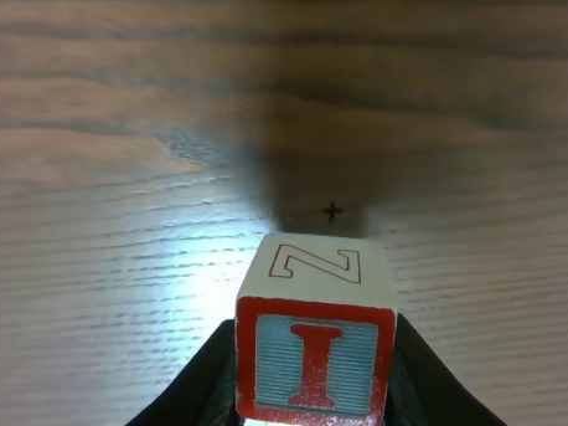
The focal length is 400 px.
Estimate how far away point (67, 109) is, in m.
0.119
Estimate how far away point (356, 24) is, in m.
0.112
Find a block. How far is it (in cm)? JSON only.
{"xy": [315, 313], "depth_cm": 7.3}
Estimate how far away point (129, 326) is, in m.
0.138
